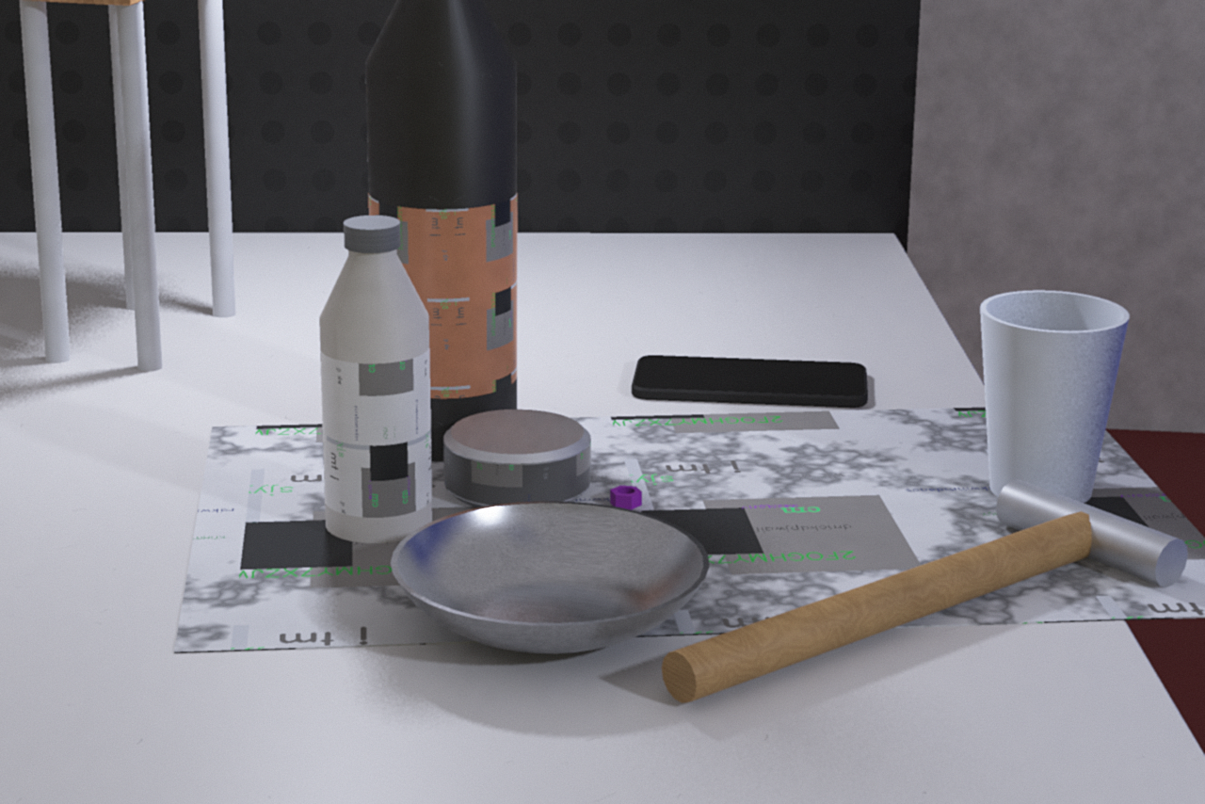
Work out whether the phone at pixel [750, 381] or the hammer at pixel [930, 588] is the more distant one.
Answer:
The phone.
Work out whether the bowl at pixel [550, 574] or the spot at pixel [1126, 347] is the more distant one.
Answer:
The spot at pixel [1126, 347].
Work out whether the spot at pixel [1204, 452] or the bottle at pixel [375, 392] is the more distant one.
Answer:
The spot at pixel [1204, 452].
